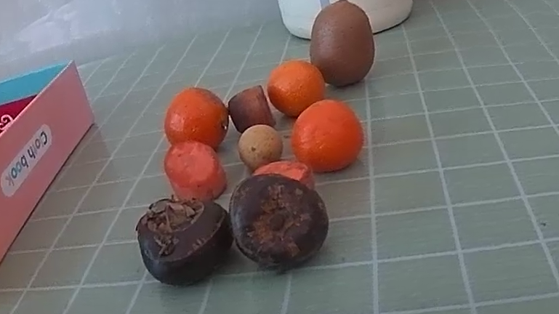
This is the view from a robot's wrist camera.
In the photo, compared with the small brown fruit near (259, 146), is the dark fruit near (280, 222) down or up?
A) down
B) up
A
Check this for me: is the dark fruit near (280, 222) narrower than 2.1 cm?
A) No
B) Yes
A
